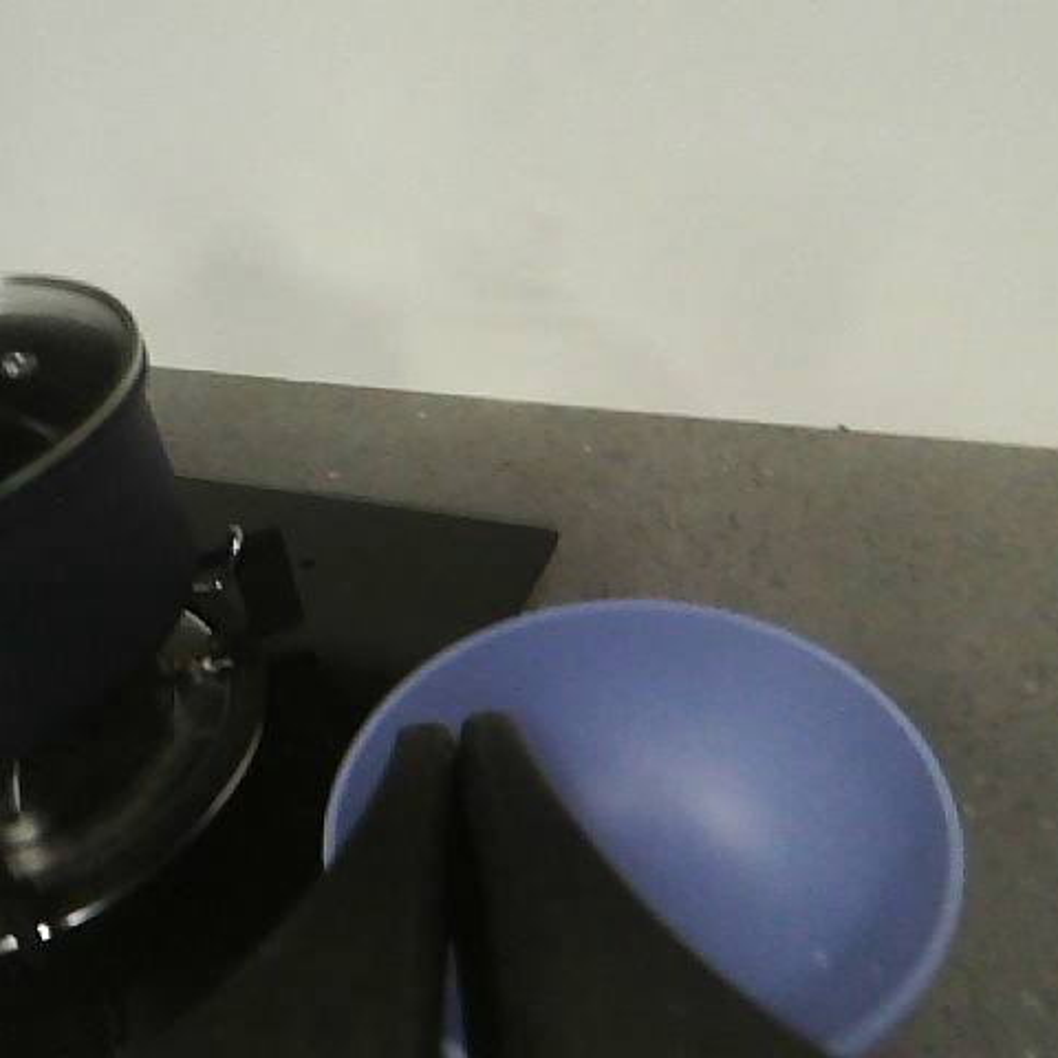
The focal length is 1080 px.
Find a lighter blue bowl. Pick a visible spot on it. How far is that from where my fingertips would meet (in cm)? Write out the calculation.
Where the fingertips would meet: pixel (471, 799), depth ≈ 11.7 cm
Lighter blue bowl: pixel (748, 781), depth ≈ 31.6 cm
Ahead = object depth − fingertip depth = 31.6 − 11.7 = 19.9 cm
Right of the fingertips ≈ 8.2 cm
Down from the fingertips ≈ 4.9 cm
Distance = √(ahead² + right² + down²) = √(19.9² + 8.2² + 4.9²) = 22.1 cm
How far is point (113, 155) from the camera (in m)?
0.560
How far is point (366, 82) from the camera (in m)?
0.492
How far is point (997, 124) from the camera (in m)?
0.416
